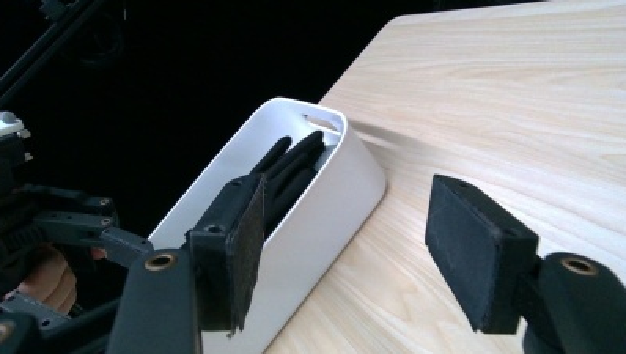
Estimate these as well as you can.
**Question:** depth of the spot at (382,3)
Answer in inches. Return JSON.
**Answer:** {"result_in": 47.1}

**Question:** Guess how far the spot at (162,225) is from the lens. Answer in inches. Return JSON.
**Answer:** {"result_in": 16.9}

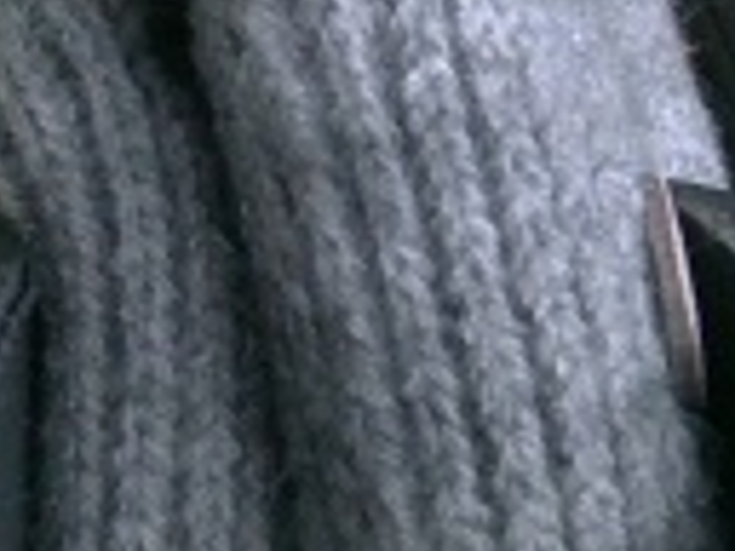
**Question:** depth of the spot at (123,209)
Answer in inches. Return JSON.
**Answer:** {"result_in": 3.4}

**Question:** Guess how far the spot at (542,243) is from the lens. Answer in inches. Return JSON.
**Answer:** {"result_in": 3.2}

